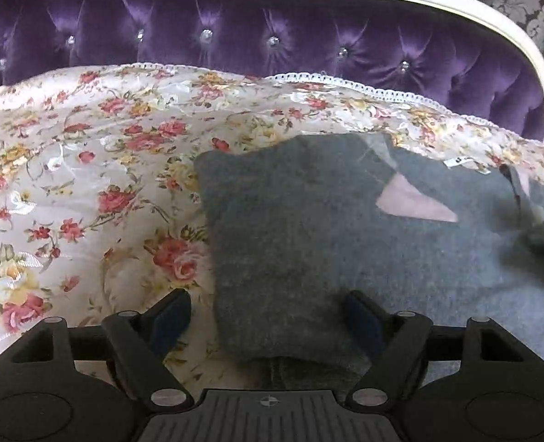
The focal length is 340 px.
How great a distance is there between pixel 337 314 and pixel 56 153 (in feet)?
0.706

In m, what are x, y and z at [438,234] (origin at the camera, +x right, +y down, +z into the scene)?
(0.110, 0.009, 0.206)

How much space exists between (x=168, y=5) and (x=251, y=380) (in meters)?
0.434

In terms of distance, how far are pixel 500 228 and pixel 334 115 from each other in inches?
7.50

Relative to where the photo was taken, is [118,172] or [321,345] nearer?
[321,345]

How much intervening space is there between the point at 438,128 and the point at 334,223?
0.826ft

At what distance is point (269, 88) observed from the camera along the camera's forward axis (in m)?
0.347

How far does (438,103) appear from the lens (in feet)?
1.467

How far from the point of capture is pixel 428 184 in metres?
0.254

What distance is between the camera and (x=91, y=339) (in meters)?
0.084

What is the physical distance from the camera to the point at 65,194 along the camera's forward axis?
181mm

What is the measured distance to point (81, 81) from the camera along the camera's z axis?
290 mm

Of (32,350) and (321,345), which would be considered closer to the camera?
(32,350)

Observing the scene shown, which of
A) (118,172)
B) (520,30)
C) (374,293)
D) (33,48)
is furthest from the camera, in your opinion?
(520,30)

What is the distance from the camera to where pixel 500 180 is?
29.5cm

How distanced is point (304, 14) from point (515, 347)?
0.441 metres

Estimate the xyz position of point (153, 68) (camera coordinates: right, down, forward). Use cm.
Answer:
(-12.7, -16.3, 32.4)

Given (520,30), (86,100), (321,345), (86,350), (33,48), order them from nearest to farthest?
(86,350) < (321,345) < (86,100) < (33,48) < (520,30)

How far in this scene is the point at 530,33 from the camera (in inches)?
16.52

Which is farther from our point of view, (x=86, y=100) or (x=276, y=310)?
(x=86, y=100)

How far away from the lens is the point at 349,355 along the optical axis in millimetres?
122

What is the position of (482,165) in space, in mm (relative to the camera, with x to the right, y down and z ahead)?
(232, -61, 321)

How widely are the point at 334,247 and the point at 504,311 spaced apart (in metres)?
0.111
